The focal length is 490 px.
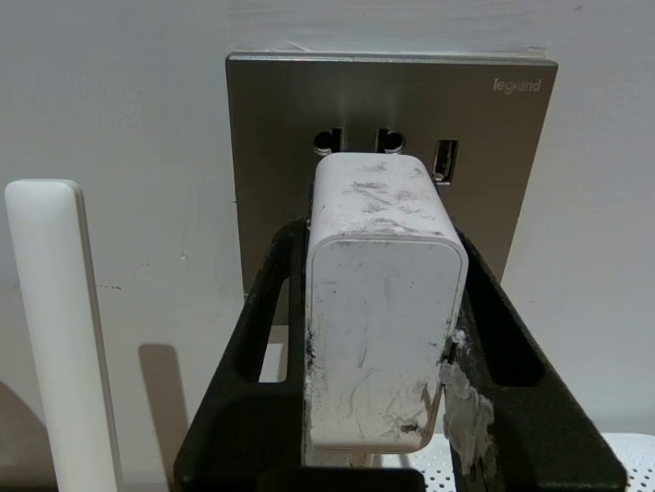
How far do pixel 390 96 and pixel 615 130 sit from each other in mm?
76

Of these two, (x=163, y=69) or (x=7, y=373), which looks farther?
(x=7, y=373)

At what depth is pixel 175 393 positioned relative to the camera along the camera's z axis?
7.75 inches

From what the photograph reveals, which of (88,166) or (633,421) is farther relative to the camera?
(633,421)

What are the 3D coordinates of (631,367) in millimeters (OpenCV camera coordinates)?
(128, 51, 204)

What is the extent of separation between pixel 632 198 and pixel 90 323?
17.0cm

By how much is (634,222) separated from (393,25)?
0.109 meters

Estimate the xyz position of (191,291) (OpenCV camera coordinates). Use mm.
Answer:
(-49, 16, 174)

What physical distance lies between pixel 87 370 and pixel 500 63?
12.9 centimetres

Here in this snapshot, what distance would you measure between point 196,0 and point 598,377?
0.679 ft

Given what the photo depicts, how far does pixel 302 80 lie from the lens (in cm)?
13.1

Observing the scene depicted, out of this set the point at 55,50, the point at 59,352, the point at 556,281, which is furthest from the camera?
the point at 556,281

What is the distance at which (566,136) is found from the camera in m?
0.154

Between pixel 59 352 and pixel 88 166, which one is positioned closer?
pixel 59 352

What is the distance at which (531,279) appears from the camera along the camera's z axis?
0.179m

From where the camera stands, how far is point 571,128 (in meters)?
0.153

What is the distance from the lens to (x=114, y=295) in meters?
0.173

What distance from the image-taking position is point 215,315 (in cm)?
17.9

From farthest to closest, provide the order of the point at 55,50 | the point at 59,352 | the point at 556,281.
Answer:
the point at 556,281
the point at 55,50
the point at 59,352

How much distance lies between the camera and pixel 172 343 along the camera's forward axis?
0.184 meters

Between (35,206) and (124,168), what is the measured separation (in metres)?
0.057

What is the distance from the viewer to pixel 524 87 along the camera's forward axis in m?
0.136

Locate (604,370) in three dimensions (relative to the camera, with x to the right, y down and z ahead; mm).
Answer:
(117, 53, 204)
